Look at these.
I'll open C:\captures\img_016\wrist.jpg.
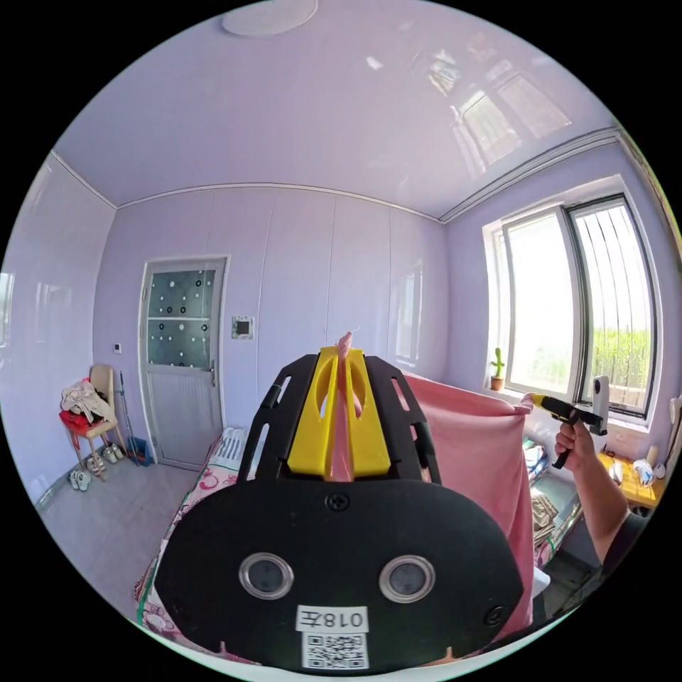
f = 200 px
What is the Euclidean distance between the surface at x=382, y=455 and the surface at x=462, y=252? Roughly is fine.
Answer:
2.4 m
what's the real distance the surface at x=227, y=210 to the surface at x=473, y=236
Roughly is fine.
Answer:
2.4 m
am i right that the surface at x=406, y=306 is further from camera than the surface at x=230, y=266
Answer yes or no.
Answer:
yes
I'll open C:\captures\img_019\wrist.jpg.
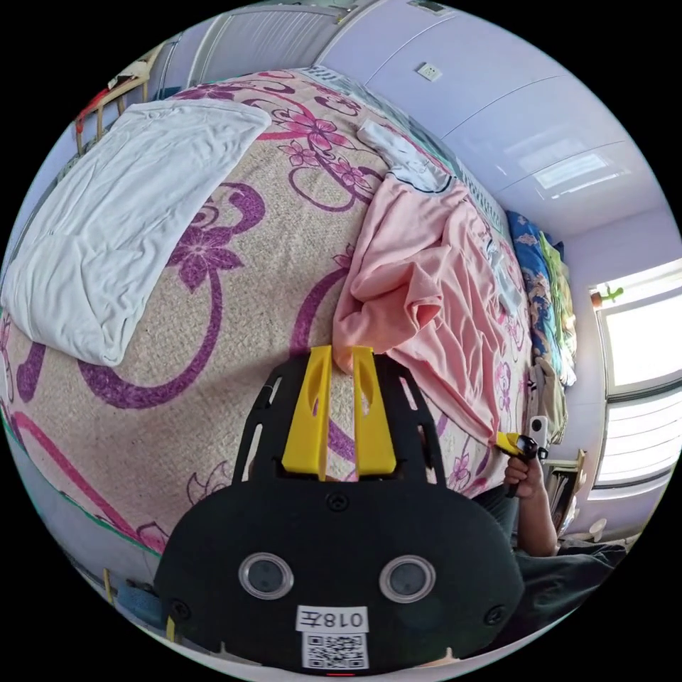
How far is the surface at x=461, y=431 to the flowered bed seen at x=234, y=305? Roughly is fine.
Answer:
0.4 m
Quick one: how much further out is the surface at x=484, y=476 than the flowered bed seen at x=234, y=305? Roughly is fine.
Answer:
0.2 m
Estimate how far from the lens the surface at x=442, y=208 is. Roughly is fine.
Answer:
0.4 m
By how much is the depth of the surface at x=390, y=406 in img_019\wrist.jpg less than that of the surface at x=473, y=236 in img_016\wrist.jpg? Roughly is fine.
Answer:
1.5 m
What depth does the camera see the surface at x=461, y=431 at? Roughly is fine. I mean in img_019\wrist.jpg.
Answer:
0.3 m
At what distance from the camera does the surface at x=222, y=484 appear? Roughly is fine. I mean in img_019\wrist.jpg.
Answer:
0.1 m
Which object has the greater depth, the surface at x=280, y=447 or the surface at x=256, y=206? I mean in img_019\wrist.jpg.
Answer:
the surface at x=256, y=206
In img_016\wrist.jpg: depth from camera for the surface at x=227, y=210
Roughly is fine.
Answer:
1.4 m
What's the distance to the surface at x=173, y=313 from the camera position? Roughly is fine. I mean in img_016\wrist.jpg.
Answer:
1.4 m
